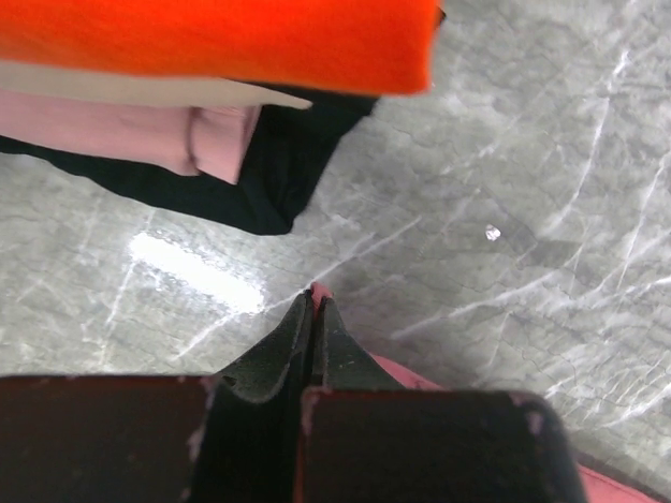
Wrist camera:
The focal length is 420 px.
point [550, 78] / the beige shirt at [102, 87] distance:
16.9 cm
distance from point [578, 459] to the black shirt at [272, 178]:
20.7 cm
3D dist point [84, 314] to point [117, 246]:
3.7 cm
